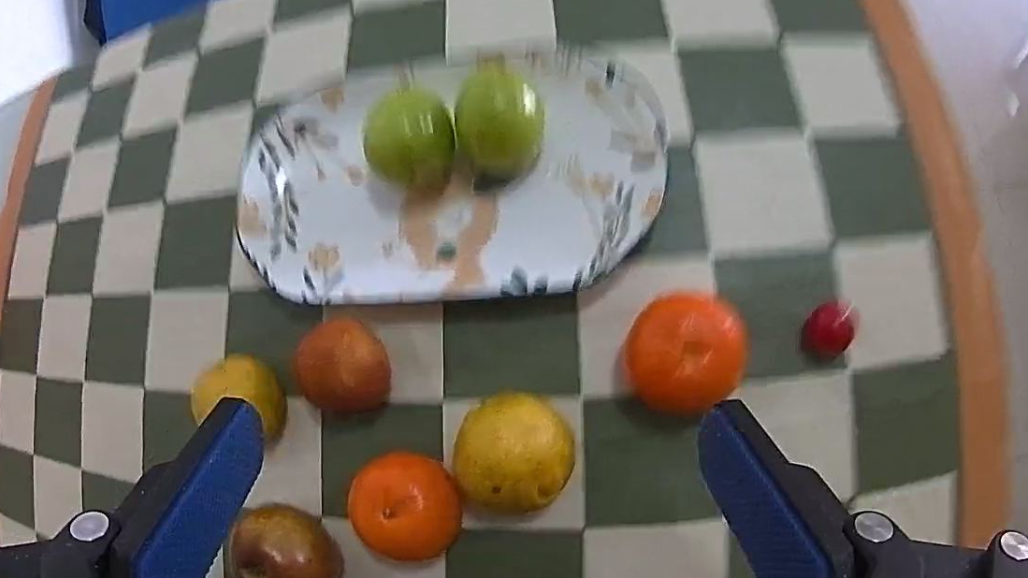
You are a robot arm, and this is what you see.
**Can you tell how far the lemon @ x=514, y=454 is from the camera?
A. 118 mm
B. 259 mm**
B.

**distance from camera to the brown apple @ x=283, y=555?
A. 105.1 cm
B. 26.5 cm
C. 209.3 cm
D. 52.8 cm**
B.

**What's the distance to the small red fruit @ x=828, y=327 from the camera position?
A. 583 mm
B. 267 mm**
B.

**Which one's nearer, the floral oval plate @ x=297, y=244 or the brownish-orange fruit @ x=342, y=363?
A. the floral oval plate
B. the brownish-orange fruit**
B.

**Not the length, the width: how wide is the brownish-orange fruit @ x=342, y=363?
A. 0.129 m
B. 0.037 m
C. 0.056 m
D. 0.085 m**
C.

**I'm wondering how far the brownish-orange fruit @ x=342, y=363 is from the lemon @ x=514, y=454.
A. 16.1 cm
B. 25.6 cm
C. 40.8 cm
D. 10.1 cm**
D.

